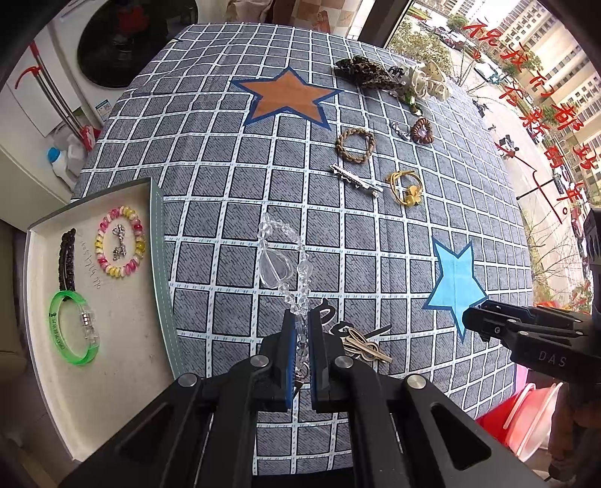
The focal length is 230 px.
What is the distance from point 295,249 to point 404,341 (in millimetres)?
152

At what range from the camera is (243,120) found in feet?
0.802

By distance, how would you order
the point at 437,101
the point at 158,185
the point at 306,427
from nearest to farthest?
the point at 306,427 < the point at 158,185 < the point at 437,101

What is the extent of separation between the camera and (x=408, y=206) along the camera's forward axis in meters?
0.261

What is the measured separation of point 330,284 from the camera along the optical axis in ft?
0.720

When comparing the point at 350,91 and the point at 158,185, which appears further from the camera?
the point at 350,91

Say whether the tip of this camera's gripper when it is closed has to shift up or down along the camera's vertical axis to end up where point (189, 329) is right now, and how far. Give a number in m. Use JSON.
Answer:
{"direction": "down", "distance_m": 0.031}

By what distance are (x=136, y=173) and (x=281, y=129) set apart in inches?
7.21

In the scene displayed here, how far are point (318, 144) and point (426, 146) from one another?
181 millimetres

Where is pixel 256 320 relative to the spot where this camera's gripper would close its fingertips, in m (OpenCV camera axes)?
(-0.041, 0.023, 0.069)

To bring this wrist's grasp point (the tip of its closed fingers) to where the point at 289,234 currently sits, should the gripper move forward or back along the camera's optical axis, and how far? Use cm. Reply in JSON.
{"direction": "forward", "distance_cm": 9.2}

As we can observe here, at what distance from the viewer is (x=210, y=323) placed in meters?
0.189

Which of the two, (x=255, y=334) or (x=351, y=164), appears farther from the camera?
(x=351, y=164)

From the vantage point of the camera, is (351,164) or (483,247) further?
(483,247)

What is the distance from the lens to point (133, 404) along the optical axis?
14.8cm

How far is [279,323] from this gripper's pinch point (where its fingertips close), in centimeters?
7.9

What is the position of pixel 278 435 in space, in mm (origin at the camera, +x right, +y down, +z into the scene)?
(-24, 174, 175)

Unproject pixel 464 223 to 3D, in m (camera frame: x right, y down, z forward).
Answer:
(0.237, -0.048, 0.277)

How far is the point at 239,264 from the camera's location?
0.207 m

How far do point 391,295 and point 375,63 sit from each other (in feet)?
1.285

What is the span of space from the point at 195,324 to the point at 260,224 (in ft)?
0.370

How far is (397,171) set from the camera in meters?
0.262

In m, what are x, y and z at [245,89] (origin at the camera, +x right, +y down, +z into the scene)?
(-0.082, -0.237, 0.260)

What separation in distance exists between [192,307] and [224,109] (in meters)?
0.242

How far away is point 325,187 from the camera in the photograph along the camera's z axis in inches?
9.55

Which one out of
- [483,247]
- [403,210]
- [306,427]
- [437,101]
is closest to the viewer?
[306,427]

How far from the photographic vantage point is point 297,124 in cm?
25.8
